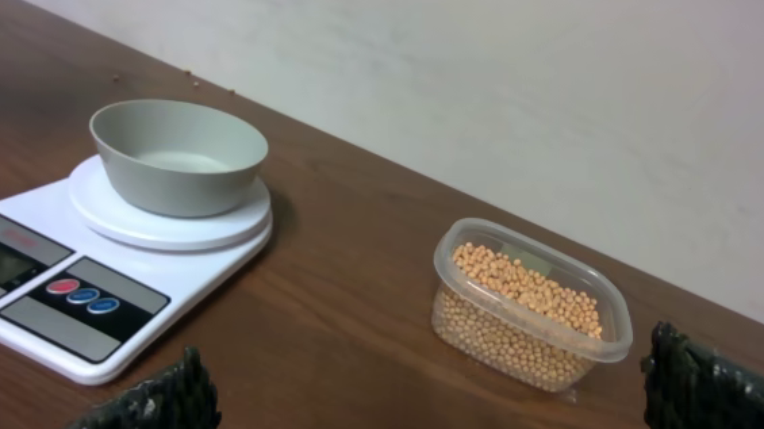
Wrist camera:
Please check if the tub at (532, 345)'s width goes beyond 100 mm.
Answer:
yep
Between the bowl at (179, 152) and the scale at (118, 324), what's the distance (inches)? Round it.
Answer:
7 in
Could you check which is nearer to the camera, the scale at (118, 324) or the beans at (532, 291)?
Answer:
the scale
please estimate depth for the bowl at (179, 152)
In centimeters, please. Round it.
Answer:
38 cm
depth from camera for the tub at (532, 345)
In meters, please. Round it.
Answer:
0.32 m
